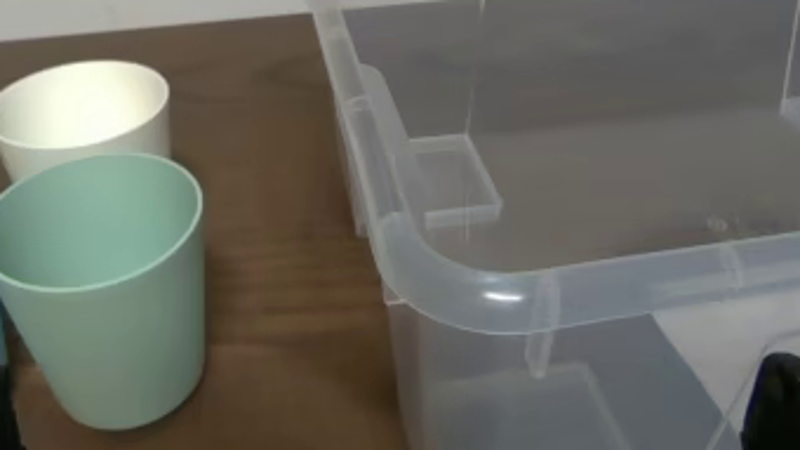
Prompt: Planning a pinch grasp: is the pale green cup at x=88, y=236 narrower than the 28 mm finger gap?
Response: No

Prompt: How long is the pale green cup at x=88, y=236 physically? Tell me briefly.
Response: Somewhere around 101 mm.

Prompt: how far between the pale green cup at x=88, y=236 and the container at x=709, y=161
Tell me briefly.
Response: Looks like 326 mm.

